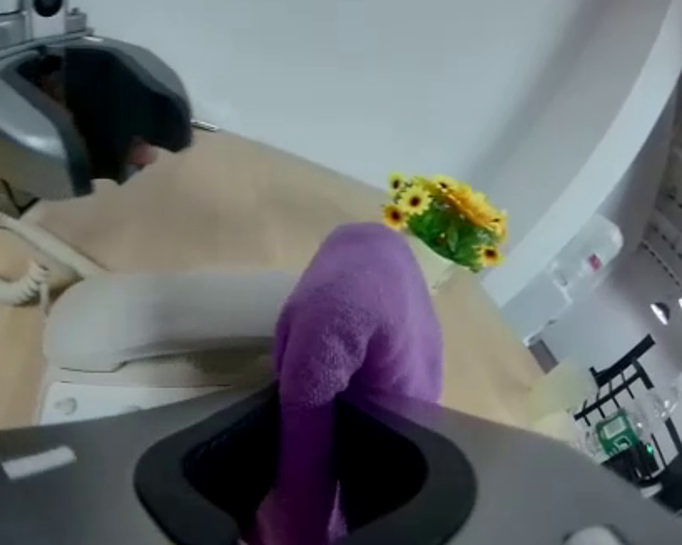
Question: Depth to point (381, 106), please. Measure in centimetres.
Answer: approximately 57.4 centimetres

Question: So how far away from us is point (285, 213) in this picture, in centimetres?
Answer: approximately 35.4 centimetres

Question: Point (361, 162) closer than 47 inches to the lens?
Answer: yes

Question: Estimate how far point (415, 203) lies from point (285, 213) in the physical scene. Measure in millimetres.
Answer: approximately 182 millimetres

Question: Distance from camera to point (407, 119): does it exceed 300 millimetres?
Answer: yes

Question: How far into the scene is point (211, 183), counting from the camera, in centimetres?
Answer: approximately 31.3 centimetres

